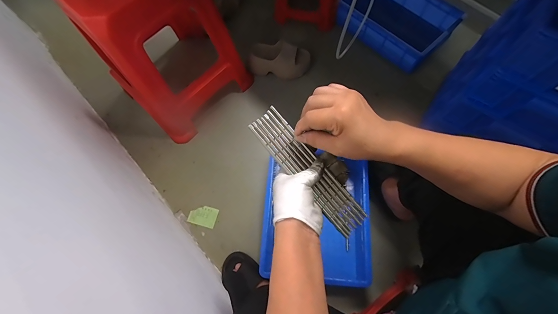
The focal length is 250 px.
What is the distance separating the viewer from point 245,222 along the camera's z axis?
0.843 metres

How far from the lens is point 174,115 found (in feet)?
2.609

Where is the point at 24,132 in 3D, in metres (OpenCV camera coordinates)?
(-0.462, -0.045, 0.456)

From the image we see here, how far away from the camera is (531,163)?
30.1 centimetres

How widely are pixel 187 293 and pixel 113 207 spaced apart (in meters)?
0.236

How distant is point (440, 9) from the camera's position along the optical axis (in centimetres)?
101.8

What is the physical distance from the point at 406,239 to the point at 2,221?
869 millimetres

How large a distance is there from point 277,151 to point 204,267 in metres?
0.517

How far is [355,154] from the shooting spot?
30.9 cm

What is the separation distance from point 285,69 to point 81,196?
0.742m

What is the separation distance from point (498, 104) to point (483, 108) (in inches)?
1.20

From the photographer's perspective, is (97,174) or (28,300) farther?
(97,174)

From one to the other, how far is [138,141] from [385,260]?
94.2cm

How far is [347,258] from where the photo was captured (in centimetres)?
77.2

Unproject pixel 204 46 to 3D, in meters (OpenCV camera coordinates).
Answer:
(-0.280, -0.417, 0.942)

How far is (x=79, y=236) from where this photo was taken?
0.362 m

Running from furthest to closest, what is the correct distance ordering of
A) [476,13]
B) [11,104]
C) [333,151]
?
[476,13] > [11,104] > [333,151]

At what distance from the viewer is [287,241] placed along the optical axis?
0.978 ft

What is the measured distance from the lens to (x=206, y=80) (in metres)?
0.830

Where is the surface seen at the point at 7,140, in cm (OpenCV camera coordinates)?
(-43.8, -2.7, 40.5)

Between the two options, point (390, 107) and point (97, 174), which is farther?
point (390, 107)

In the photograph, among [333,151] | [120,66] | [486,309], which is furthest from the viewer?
[120,66]

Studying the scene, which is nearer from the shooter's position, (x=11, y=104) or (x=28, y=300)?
(x=28, y=300)
